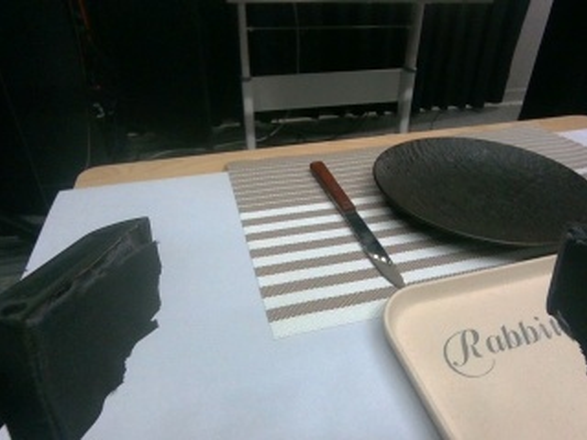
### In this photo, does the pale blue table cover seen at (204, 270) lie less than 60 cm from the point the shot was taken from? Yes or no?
Yes.

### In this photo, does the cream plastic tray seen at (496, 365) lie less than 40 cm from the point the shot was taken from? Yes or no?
Yes.

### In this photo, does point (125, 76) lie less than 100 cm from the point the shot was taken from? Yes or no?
No.

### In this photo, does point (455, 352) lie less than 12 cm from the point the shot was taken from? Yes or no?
No.

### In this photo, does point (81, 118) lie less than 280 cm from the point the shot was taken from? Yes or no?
Yes.

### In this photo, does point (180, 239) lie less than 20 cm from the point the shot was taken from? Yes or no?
No.

